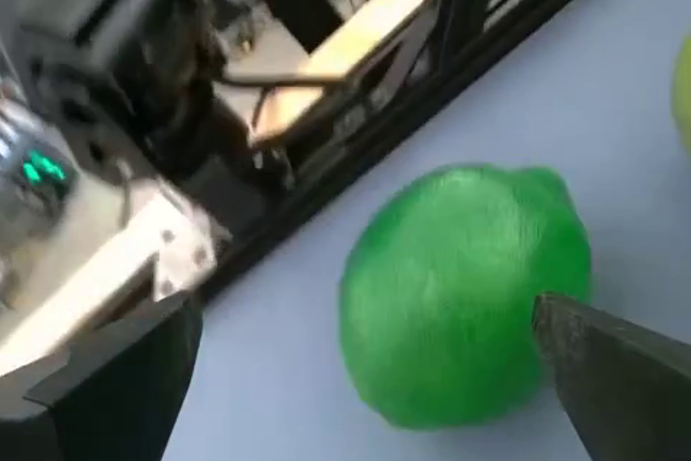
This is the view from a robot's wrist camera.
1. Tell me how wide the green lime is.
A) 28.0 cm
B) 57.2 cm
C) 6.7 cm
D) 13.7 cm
C)
